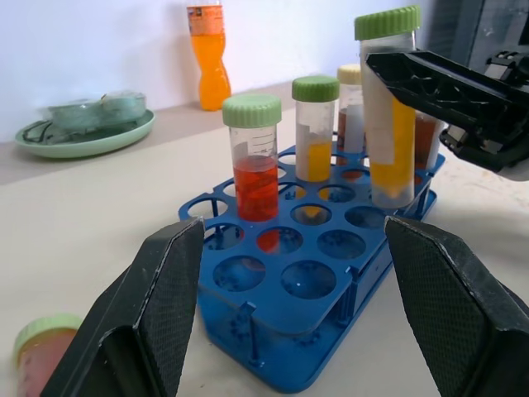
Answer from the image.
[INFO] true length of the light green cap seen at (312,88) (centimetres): 3.3
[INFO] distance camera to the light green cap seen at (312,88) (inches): 8.7
